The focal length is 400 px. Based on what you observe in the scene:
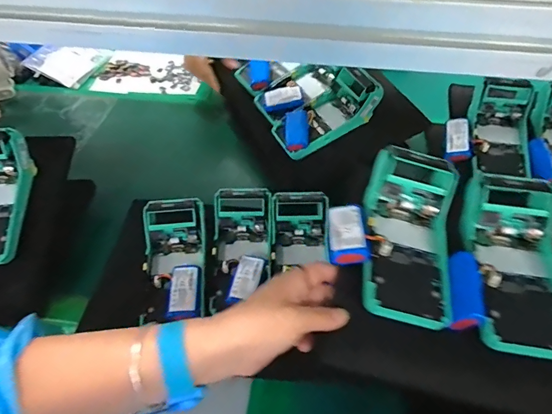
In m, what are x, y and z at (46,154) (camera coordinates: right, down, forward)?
(-0.310, -0.071, 0.538)

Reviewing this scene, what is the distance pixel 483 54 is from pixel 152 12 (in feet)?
0.64

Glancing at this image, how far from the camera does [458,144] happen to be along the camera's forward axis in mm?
595

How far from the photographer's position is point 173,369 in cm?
30.8

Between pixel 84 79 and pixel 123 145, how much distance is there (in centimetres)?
25.3

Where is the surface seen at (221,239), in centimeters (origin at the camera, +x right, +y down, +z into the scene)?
(-7.4, 4.5, 54.3)

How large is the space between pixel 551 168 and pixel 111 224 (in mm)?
650

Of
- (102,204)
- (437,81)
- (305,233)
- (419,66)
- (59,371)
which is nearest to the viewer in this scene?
(419,66)

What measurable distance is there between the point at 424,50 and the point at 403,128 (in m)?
0.50

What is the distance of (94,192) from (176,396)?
0.42 metres

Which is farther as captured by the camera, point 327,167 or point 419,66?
point 327,167

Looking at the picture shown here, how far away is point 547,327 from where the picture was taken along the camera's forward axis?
33.4 cm

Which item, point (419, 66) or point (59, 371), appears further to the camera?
point (59, 371)

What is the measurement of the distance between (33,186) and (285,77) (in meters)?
0.42

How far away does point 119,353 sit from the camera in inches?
11.99

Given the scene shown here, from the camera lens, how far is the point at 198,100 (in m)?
0.83

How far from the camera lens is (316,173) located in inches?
29.40

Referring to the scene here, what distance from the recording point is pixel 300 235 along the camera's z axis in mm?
541

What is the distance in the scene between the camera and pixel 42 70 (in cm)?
83.3

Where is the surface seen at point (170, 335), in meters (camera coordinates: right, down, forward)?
(-0.083, 0.101, 0.313)

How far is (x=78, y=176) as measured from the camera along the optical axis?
61.9 centimetres

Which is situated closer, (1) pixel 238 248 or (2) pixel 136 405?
(2) pixel 136 405

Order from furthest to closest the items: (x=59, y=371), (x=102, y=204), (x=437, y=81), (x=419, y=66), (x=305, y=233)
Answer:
(x=437, y=81), (x=102, y=204), (x=305, y=233), (x=59, y=371), (x=419, y=66)
